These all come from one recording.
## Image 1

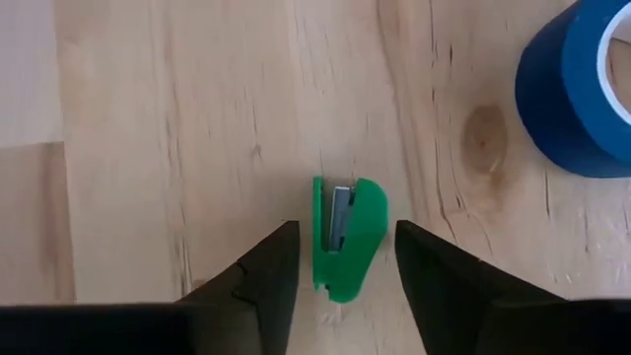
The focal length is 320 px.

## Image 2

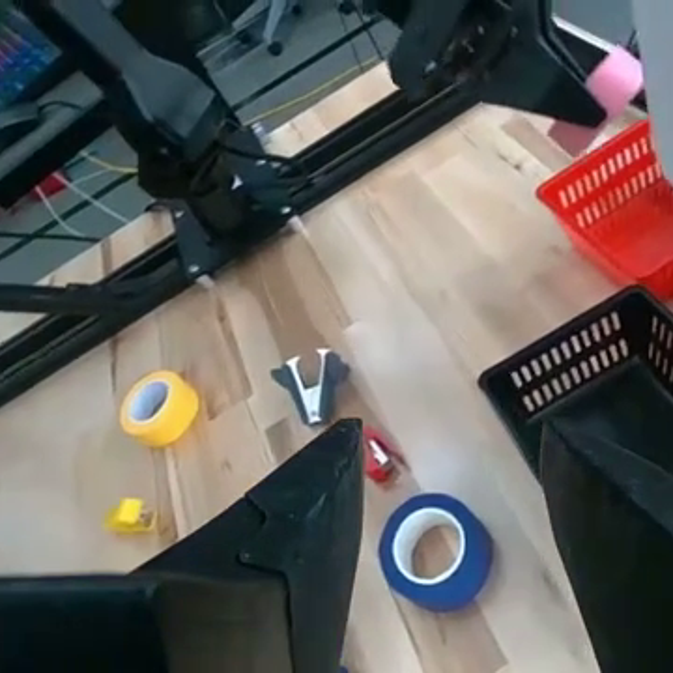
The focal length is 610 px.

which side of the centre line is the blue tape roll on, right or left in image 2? Right.
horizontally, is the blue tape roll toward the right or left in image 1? Right.
